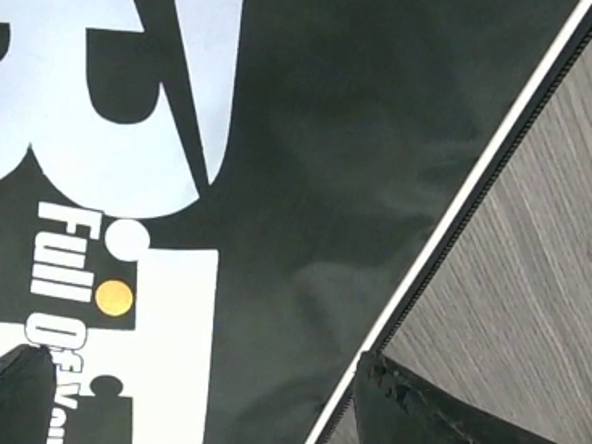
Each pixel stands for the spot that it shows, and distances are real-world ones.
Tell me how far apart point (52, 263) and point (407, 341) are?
142 mm

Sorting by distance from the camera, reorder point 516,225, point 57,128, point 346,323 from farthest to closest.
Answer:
1. point 516,225
2. point 346,323
3. point 57,128

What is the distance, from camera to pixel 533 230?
0.244 m

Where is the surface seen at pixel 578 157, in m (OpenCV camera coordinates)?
(0.096, -0.021, 0.232)

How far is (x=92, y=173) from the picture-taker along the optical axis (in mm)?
178

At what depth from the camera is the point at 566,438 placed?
30.4cm

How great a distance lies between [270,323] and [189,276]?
0.108ft

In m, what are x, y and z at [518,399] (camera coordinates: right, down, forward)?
(0.098, 0.079, 0.285)

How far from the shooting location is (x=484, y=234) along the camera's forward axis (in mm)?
240

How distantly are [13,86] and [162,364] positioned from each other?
0.101m

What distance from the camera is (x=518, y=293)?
256mm

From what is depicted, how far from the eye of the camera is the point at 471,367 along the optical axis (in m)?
0.270

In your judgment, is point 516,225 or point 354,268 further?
point 516,225

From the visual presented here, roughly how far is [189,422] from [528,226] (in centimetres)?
14.2

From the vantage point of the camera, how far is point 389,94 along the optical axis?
0.183 m

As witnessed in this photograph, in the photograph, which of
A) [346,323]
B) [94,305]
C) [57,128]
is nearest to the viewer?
[57,128]

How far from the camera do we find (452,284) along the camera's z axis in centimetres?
24.8

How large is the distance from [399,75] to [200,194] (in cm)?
6.4

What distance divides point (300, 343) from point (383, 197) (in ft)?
0.191

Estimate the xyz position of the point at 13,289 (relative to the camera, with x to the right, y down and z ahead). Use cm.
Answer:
(-8.8, 2.1, 18.8)

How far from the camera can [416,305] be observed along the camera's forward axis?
0.249 metres

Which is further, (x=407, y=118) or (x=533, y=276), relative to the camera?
(x=533, y=276)

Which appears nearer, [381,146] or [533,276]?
[381,146]
